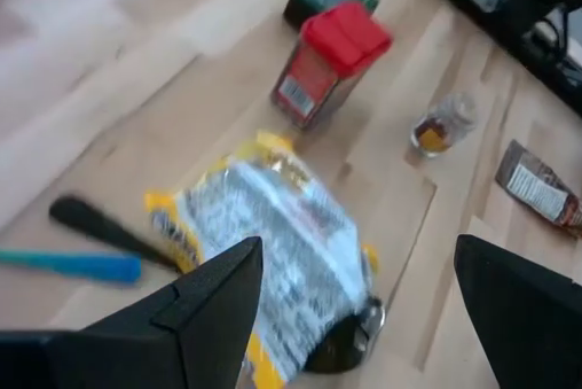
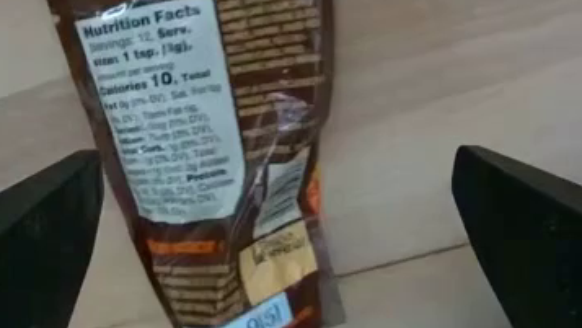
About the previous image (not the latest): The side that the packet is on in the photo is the right.
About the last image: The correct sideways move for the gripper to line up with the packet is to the left.
